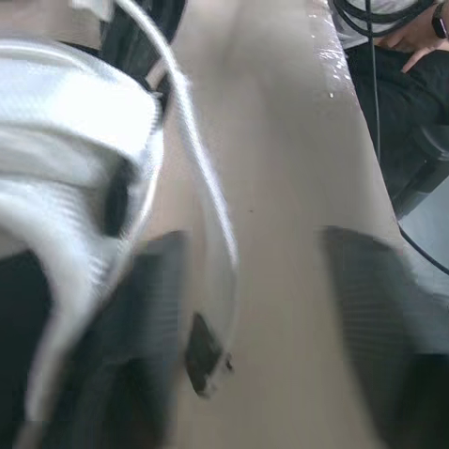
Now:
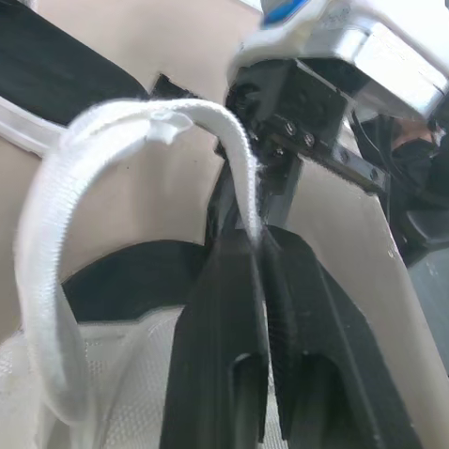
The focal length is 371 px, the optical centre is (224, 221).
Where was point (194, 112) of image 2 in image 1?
moved
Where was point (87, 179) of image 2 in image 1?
moved
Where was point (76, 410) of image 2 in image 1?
out of view
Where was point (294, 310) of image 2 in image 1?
on the gripper
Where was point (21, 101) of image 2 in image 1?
out of view
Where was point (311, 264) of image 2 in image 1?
on the gripper
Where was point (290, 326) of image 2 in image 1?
on the gripper
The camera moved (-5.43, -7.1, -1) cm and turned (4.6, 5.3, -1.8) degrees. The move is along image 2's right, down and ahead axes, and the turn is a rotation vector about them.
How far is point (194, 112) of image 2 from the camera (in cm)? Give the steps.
In image 1: it moved, so can't triangulate
Estimated depth ≈ 8.0 cm
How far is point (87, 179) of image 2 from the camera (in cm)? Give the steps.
In image 1: it moved, so can't triangulate
Estimated depth ≈ 6.4 cm
